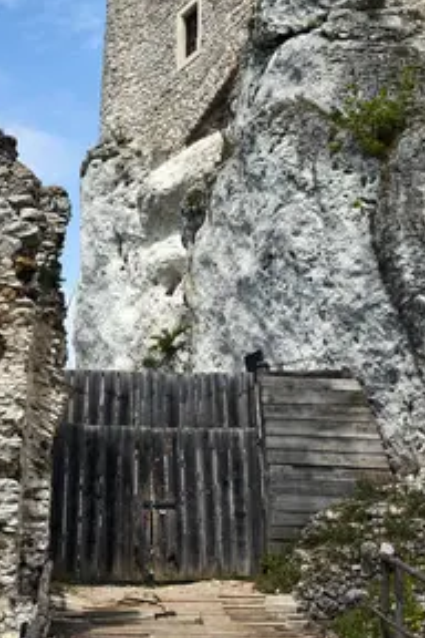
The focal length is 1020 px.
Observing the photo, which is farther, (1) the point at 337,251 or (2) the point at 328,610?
(1) the point at 337,251

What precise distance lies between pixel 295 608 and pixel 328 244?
5660 mm

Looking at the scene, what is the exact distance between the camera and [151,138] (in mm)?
21843

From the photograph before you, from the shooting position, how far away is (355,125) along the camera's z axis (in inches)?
569

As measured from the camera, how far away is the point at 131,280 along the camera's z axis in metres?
21.0

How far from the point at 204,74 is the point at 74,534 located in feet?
39.3

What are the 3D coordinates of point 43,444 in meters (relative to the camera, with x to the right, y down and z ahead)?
(-1.44, 1.06, 8.90)

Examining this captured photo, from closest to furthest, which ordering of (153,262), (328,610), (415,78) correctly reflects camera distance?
(328,610), (415,78), (153,262)

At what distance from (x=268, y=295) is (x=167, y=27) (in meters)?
9.72

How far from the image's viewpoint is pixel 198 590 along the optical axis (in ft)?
35.6

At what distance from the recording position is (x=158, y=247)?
67.6ft

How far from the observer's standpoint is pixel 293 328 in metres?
14.3

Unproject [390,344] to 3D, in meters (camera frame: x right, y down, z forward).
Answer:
(2.27, 0.32, 12.89)

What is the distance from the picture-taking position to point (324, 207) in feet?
47.0

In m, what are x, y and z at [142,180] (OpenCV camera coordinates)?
(-1.46, -2.92, 21.45)

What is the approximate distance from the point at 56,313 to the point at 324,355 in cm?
555

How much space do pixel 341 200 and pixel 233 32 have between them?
7191 mm

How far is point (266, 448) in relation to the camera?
40.0ft

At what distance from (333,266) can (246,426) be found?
2653 mm

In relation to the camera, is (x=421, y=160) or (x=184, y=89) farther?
(x=184, y=89)

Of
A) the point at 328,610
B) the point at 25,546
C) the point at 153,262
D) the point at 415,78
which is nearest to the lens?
the point at 25,546

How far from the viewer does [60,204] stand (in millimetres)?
8816

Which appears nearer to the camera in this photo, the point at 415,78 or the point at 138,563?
the point at 138,563
